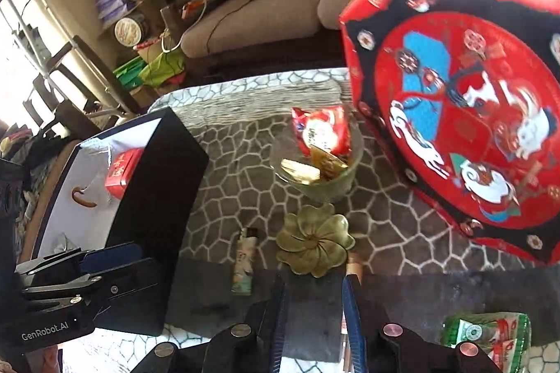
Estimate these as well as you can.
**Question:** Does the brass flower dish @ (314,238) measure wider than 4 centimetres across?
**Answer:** Yep

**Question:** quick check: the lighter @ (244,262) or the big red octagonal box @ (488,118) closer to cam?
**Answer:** Should be the big red octagonal box.

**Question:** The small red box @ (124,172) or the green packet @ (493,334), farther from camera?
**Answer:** The small red box is further away.

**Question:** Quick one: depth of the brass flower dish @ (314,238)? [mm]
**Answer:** I'd estimate 288 millimetres.

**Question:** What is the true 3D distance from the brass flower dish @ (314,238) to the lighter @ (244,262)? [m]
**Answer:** It's about 0.086 metres.

